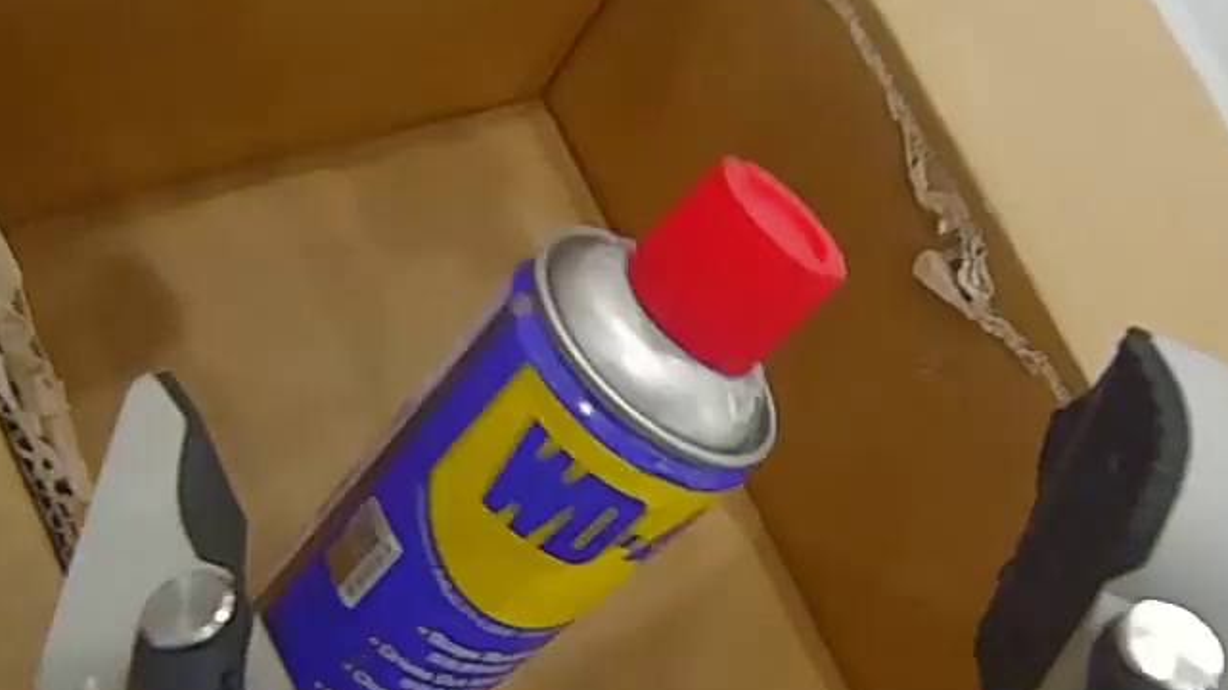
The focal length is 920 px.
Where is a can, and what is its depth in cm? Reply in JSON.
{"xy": [602, 413], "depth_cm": 16.7}
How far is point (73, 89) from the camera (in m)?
0.229
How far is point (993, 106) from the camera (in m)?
0.270
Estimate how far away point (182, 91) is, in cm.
25.4
